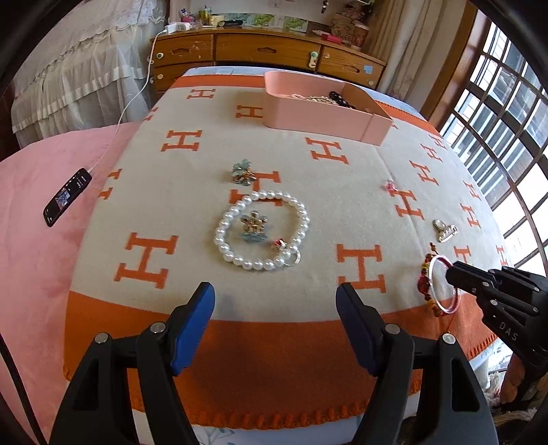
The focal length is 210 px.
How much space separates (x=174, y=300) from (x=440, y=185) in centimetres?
37.7

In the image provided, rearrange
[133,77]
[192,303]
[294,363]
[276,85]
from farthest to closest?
1. [133,77]
2. [276,85]
3. [294,363]
4. [192,303]

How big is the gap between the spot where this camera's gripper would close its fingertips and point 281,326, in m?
0.029

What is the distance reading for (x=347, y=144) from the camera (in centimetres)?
25.0

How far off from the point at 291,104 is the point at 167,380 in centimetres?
26.4

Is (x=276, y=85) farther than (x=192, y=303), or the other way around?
(x=276, y=85)

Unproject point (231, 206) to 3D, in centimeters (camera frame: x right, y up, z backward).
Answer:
(-3.5, 2.2, -17.5)

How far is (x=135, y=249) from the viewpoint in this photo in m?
0.143

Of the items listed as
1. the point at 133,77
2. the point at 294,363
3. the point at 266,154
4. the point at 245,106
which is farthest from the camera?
the point at 133,77

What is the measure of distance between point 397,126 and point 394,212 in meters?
0.265

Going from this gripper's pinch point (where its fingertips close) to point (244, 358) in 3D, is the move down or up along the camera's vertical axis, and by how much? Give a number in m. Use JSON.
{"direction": "down", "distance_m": 0.046}

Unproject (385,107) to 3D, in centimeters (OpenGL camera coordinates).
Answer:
(26.4, 29.3, -38.0)

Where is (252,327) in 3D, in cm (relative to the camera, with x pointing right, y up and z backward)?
(-1.3, -6.3, -12.9)

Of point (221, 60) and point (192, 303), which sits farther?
point (221, 60)

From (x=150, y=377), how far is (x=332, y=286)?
0.133 m

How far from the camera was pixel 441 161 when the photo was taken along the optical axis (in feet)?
0.988

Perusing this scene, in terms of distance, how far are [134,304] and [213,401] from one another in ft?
0.283

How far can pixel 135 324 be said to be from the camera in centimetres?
11.5

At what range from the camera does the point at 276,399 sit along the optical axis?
10.4cm

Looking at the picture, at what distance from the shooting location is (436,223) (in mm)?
200

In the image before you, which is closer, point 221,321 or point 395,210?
point 221,321

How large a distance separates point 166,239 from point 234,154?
0.114 m

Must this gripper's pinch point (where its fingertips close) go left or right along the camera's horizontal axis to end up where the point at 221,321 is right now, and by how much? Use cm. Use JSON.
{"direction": "left", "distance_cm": 3.3}

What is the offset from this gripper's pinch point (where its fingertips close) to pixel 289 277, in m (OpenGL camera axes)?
(0.012, 0.002, -0.020)

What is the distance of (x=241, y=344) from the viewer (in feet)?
0.399

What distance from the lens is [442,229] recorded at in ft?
0.640

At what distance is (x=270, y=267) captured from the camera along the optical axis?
0.147m
